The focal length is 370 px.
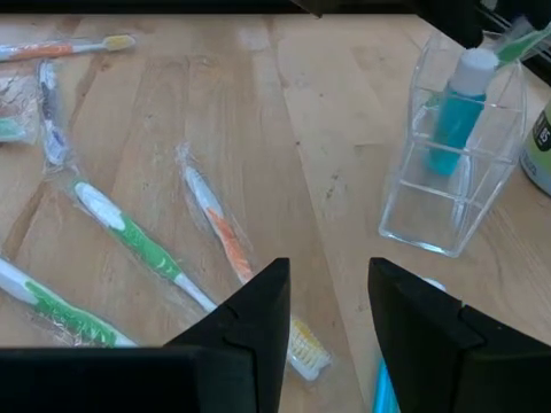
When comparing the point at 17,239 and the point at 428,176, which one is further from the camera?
the point at 428,176

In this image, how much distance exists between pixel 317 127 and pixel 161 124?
0.136 meters

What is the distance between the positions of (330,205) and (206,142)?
0.119m

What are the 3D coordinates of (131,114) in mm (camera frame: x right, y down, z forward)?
(-128, -82, 335)

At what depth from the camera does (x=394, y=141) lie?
317mm

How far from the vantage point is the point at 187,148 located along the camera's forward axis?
0.995ft

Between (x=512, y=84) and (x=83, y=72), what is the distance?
45.9 cm

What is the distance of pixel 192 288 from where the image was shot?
21.1cm

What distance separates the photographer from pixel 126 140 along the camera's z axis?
308 mm

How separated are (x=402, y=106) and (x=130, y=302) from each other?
0.296 meters

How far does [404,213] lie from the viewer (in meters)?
0.258

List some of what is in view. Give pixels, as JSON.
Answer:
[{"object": "see-through holder", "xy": [451, 155]}, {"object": "green-and-white toothbrush", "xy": [545, 28]}]

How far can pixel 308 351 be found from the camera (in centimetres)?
17.5

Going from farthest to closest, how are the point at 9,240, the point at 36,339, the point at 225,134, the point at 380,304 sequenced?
the point at 225,134 > the point at 9,240 > the point at 36,339 > the point at 380,304

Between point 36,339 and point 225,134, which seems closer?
point 36,339

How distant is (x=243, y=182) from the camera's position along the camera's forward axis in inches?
10.89

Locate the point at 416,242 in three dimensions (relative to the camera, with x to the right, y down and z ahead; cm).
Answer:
(9.3, 2.4, 24.0)

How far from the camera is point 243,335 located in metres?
0.062
